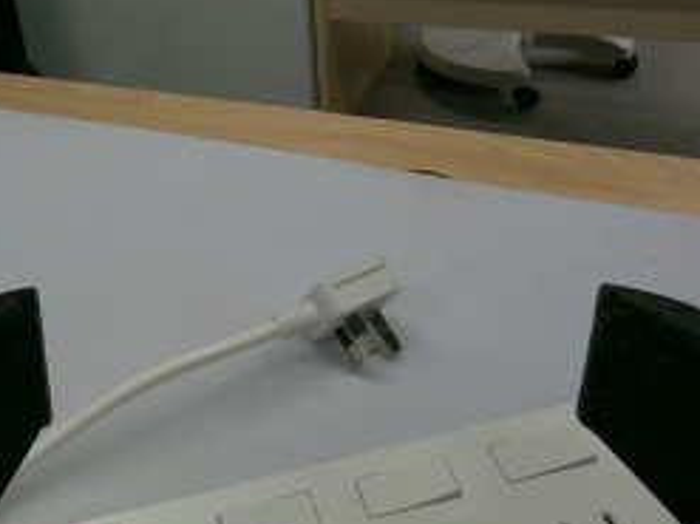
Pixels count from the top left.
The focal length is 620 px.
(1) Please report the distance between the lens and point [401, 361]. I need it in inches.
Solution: 10.3 inches
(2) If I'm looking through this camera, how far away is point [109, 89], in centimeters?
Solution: 52.8 centimeters
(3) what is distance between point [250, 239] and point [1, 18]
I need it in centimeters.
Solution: 105.5 centimeters
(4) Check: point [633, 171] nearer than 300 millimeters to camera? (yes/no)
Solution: No
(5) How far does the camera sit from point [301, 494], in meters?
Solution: 0.188 meters
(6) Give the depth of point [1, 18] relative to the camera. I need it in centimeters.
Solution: 107.4 centimeters
